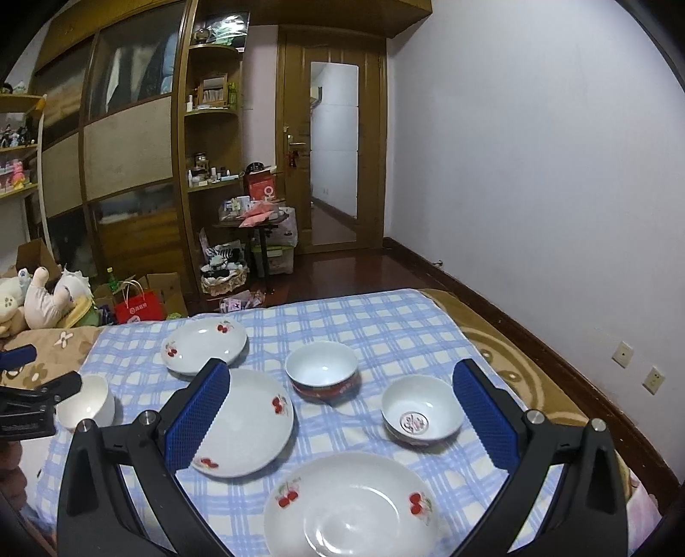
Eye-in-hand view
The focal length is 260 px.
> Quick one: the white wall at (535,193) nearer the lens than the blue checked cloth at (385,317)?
No.
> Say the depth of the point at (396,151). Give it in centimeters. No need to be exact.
199cm.
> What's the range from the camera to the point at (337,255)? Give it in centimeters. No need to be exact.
225cm.
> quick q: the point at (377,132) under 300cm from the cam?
Yes.
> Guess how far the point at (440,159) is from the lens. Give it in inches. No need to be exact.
59in.
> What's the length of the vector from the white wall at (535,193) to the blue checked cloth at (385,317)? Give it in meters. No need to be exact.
0.98m.
